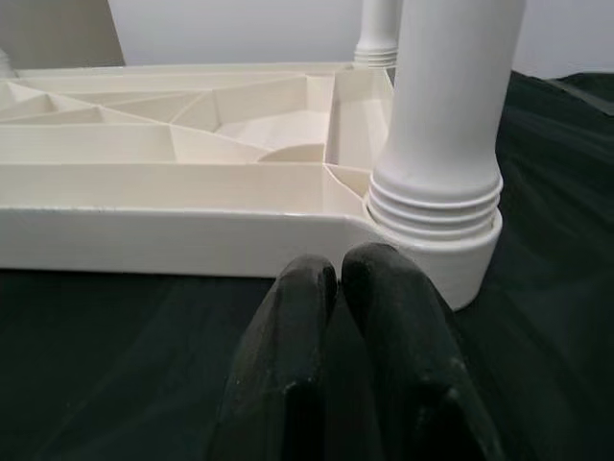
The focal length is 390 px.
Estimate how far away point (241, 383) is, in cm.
6.0
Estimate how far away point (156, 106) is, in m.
0.280
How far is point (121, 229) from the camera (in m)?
0.143
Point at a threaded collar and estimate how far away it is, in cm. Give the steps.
Pixel: (436, 202)
Endpoints: (367, 201), (496, 211)
Apparent size = √((496 - 367)² + (211 - 201)²) = 129 px
Real size ≈ 4.0 cm
Depth = focal length · real size / apparent size = 390 · 4.0 / 129 = 12.1 cm
